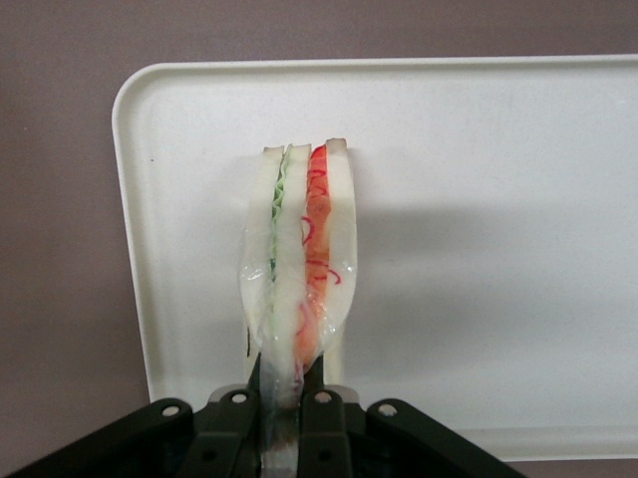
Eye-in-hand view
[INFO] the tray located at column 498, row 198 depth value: 24.2 cm
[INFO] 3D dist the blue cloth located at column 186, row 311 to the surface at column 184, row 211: can't see any blue cloth
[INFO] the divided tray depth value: not visible
